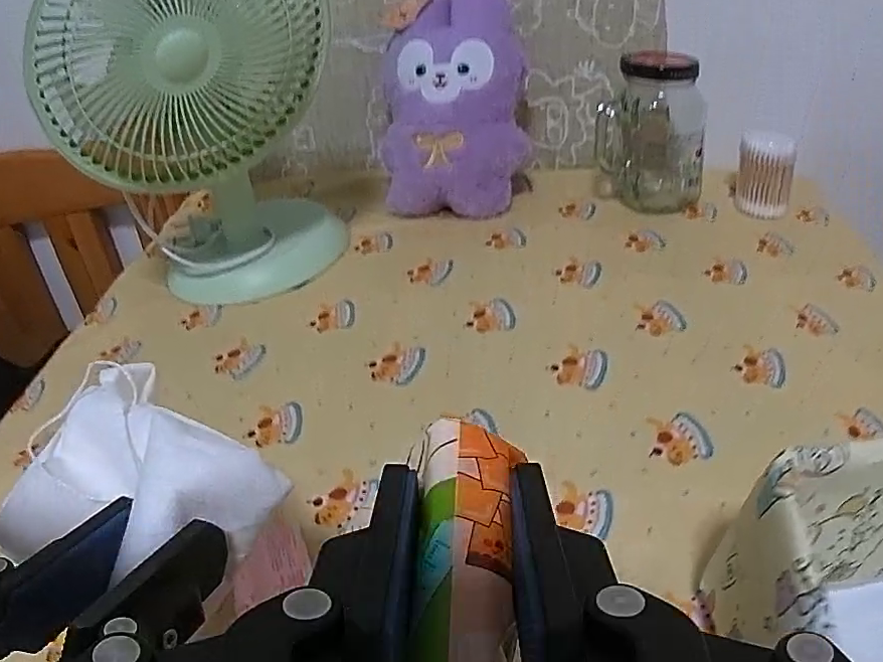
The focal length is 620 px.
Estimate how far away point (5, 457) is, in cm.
35.1
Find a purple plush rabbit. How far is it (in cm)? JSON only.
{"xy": [455, 146], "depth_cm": 53.9}
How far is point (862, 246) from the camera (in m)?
0.477
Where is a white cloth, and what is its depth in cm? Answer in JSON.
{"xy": [114, 446], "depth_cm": 15.9}
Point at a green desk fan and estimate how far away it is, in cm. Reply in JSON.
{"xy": [175, 51], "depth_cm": 33.2}
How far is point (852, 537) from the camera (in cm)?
19.4
